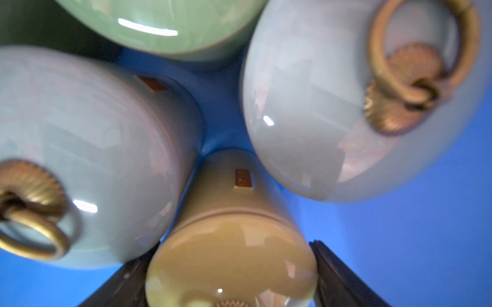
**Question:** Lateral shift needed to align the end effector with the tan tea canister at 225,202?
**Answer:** 6 mm left.

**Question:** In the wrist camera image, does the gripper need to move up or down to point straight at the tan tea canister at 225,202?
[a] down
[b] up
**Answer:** [b]

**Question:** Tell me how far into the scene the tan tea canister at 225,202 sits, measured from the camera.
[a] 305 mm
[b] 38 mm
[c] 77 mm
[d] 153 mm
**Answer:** [c]

